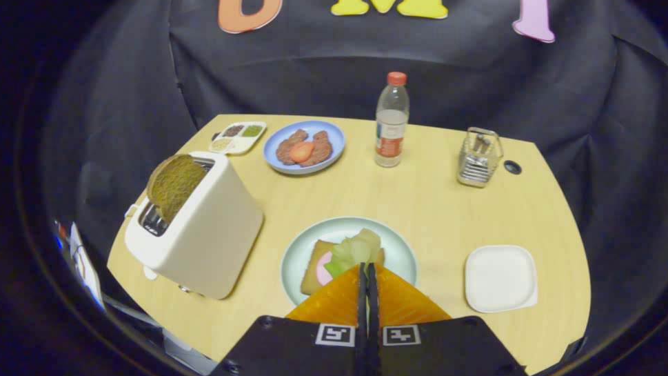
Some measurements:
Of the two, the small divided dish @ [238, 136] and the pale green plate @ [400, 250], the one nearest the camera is the pale green plate.
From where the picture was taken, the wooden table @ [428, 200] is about 41 centimeters away.
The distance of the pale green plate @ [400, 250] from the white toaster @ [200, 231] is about 29 centimeters.
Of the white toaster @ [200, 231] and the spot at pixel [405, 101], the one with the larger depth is the spot at pixel [405, 101].
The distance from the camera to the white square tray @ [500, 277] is 26 centimeters.
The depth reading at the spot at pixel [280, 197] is 45 centimeters.
